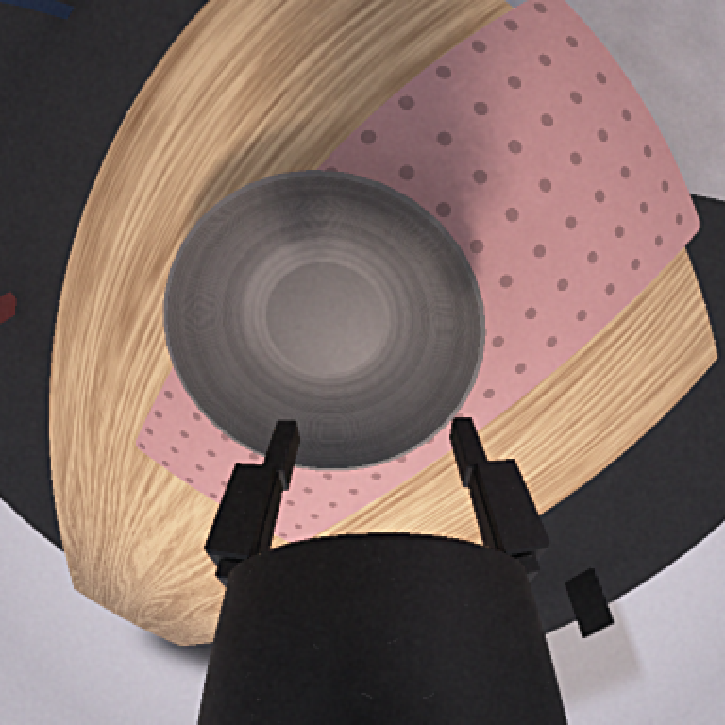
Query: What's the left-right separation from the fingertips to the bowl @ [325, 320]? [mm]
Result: left by 30 mm
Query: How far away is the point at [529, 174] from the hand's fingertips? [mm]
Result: 173 mm
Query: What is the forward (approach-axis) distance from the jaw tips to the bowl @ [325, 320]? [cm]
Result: 9.5 cm
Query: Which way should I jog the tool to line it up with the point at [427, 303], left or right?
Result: right
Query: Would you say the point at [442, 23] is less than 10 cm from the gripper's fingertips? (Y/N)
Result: N
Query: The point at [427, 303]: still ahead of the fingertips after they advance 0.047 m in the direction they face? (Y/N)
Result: Y
